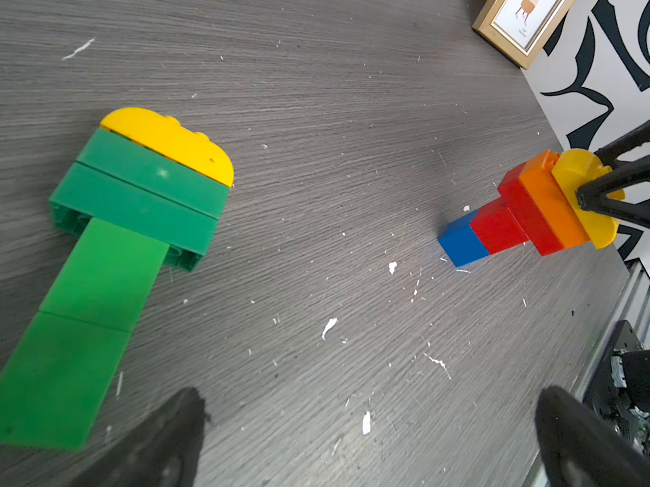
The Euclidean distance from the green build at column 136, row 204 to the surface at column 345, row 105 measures 0.205 metres.
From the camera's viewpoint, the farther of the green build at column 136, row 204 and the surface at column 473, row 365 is the surface at column 473, row 365.
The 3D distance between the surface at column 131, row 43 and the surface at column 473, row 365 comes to 0.336 metres.
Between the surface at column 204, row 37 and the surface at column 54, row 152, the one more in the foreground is the surface at column 54, row 152.
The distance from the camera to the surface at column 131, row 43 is 0.226 metres.
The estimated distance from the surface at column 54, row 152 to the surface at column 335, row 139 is 0.181 metres.
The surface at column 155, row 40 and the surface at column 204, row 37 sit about 0.035 metres from each other.
